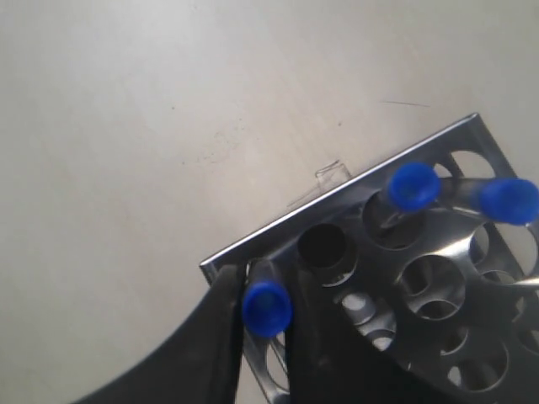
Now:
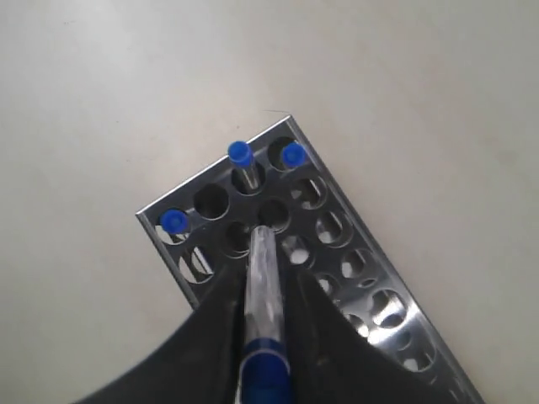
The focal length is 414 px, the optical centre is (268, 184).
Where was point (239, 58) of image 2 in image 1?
[348, 23]
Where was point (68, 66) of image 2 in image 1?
[113, 28]
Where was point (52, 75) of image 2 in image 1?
[91, 40]
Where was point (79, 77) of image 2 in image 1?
[126, 43]
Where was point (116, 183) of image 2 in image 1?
[167, 192]
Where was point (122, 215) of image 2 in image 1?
[173, 237]
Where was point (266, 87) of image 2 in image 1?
[386, 67]
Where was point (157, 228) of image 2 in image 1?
hidden
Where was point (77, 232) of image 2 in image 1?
[113, 256]
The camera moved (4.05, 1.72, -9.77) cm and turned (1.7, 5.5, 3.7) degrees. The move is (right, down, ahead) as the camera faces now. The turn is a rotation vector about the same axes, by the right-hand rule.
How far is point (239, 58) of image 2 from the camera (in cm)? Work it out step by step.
In image 1: (348, 23)
Lens distortion: small
Corrected for the turn = (348, 23) rotated by (-1.7, -5.5, -3.7) degrees = (297, 35)
Shift in x = 297 − 239 = 58 px
Pixels from centre = 297 − 268 = 29 px
Depth = (focal length × move right − pixels from centre × move ahead) ÷ shift = (414 × 4.05 − 29 × (-9.77)) ÷ 58 = (1676.7 − (-283.33)) ÷ 58 = 1960.03 ÷ 58 = 33.8 cm
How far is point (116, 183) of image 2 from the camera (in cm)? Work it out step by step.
In image 1: (167, 192)
Lens distortion: small
Corrected for the turn = (167, 192) rotated by (-1.7, -5.5, -3.7) degrees = (125, 213)
Shift in y = 213 − 183 = 30 px
Pixels from centre = 213 − 184 = 29 px
Depth = (focal length × move down − pixels from centre × move ahead) ÷ shift = (414 × 1.72 − 29 × (-9.77)) ÷ 30 = (712.08 − (-283.33)) ÷ 30 = 995.41 ÷ 30 = 33.2 cm
